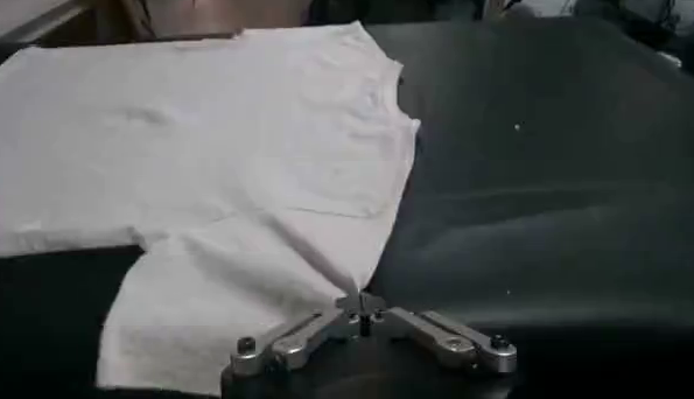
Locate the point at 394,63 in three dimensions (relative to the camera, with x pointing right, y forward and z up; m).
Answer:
(0.072, 0.575, 0.203)

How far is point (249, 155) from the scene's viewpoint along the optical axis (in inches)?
16.03

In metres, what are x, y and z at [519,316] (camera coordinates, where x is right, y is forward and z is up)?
(0.120, 0.261, -0.081)

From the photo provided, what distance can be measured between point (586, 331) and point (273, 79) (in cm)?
47.1

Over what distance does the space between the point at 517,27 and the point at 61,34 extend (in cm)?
112.6

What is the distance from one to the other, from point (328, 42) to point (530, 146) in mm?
381

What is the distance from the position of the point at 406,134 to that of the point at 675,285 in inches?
10.43

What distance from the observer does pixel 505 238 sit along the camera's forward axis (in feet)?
1.034

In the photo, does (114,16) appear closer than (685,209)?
No

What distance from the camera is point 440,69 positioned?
22.32 inches

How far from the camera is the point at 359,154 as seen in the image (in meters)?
0.405

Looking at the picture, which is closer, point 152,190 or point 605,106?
point 152,190

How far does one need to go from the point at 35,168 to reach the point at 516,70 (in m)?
0.619

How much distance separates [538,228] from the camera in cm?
32.3

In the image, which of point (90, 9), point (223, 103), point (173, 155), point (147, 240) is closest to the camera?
point (147, 240)

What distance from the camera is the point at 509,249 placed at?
1.005 ft

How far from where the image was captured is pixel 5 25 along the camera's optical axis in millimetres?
877

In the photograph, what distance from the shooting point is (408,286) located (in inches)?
11.17

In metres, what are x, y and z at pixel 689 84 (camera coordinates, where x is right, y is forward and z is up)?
(0.444, 0.497, 0.148)

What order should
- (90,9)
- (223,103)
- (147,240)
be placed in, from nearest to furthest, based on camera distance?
(147,240) < (223,103) < (90,9)

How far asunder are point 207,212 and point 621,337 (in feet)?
1.089

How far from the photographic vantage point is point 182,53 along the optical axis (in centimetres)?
62.8

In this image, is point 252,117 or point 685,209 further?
point 252,117
